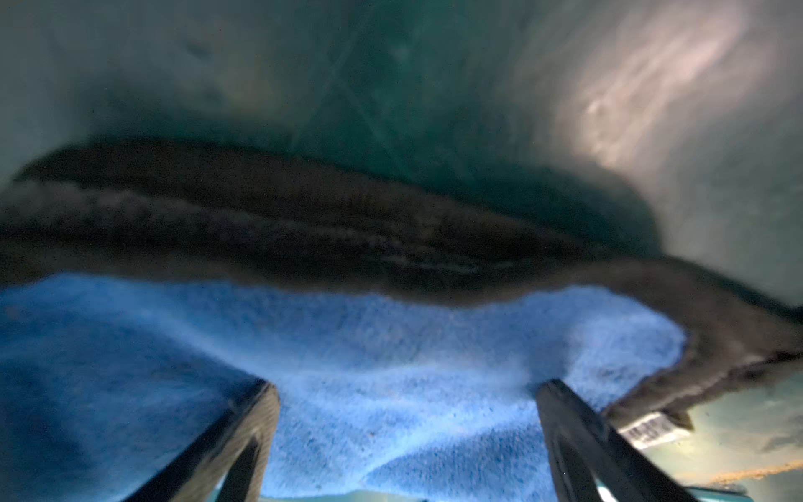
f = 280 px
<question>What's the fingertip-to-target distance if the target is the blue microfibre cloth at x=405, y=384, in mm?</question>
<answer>I'd put it at 12 mm.</answer>
